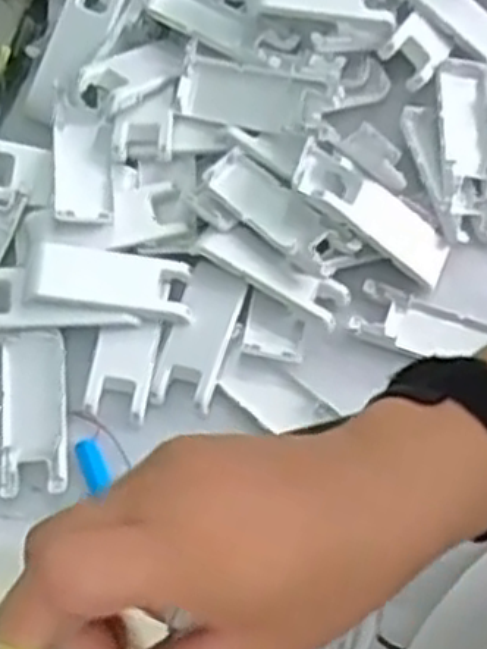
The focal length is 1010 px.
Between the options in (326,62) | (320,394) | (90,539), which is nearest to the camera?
(90,539)

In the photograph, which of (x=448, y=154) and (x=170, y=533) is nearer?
(x=170, y=533)

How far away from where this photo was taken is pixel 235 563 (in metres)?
0.268

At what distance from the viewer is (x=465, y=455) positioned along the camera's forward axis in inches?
12.42

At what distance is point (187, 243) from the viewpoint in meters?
0.653

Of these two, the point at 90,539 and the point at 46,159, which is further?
the point at 46,159

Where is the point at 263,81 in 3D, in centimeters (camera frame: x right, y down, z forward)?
(1.3, -15.7, 66.8)

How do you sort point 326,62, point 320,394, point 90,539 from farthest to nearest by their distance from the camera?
point 326,62 > point 320,394 > point 90,539

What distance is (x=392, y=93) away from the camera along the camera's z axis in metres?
0.713

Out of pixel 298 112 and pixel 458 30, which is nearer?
pixel 298 112

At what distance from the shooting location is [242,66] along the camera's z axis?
0.676m

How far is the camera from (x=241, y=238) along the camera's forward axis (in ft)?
2.127

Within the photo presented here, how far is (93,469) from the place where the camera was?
23.88 inches

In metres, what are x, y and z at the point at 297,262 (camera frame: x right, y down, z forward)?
(0.034, -0.039, 0.643)

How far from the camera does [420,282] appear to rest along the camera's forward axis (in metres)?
0.667

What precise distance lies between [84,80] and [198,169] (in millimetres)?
93

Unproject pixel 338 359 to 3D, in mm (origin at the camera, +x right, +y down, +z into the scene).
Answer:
(61, 23, 649)

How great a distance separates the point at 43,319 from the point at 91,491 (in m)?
0.110

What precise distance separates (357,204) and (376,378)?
112 mm

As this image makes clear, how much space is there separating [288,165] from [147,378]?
16.8 centimetres

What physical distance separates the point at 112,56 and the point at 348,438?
41.0 cm

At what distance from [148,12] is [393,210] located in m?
0.211

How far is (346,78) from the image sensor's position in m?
0.719
